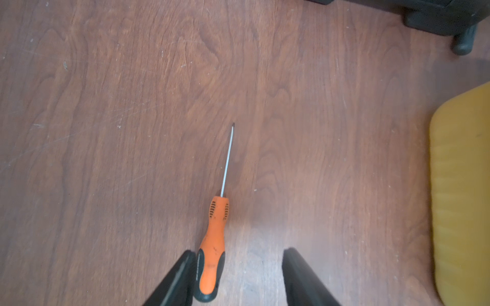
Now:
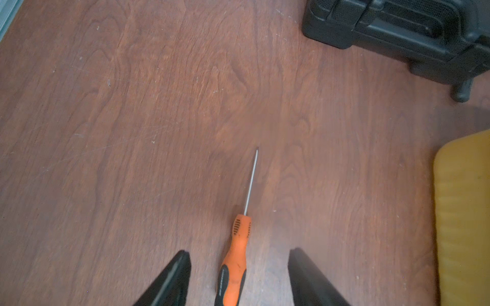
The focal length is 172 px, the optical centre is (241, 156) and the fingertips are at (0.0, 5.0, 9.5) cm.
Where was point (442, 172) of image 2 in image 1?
[439, 134]
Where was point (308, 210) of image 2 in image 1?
[292, 187]
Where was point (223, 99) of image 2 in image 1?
[192, 74]
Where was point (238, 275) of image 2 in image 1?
[214, 258]
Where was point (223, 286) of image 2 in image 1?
[199, 270]
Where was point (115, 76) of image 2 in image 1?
[72, 57]
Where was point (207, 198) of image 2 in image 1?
[181, 182]
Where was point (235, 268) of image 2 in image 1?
[211, 252]
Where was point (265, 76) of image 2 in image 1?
[238, 43]
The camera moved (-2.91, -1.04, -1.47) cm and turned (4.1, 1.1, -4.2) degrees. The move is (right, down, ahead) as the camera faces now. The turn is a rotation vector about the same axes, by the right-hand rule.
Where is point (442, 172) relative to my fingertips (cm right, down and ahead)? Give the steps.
Match in image 1: (439, 134)
Lens distortion: small
Corrected for the turn = (439, 134) rotated by (-4.1, -1.1, 4.2) degrees = (431, 161)
Disparity in x = 431 - 442 = -11 px
Pixels from centre = 431 - 241 = 190 px
Depth = (focal length * move right - pixels from centre * move ahead) / disparity = (172 * (-2.91) - 190 * (-1.47)) / (-11) = (-500.52 - (-279.3)) / (-11) = -221.22 / (-11) = 20.1 cm
Right of the camera: about 23.7 cm
Down from the camera: about 1.7 cm
From the fingertips = (right, down, depth) - fingertips = (23.7, 1.7, 20.1) - (0.0, 5.0, 9.5) = (23.7, -3.3, 10.6) cm
Between the fingers? no
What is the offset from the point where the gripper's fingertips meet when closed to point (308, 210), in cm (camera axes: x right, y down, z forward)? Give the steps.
Match in image 1: (292, 187)
Lens distortion: small
Corrected for the turn = (292, 187) rotated by (-4.1, -1.1, 4.2) degrees = (286, 203)
Disparity in x = 286 - 308 = -22 px
Pixels from centre = 286 - 241 = 45 px
Depth = (focal length * move right - pixels from centre * move ahead) / disparity = (172 * (-2.91) - 45 * (-1.47)) / (-22) = (-500.52 - (-66.15)) / (-22) = -434.37 / (-22) = 19.7 cm
Right of the camera: about 7.8 cm
Down from the camera: about 5.8 cm
From the fingertips = (right, down, depth) - fingertips = (7.8, 5.8, 19.7) - (0.0, 5.0, 9.5) = (7.8, 0.8, 10.2) cm
Between the fingers? no
